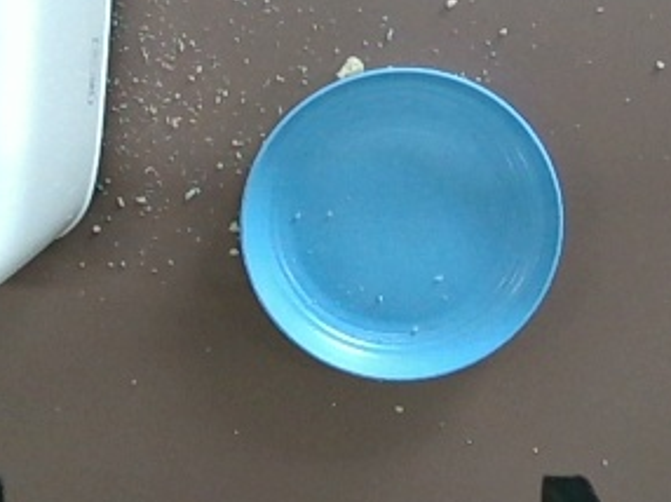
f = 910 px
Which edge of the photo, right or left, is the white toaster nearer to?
left

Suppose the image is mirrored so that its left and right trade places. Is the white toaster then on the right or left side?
right

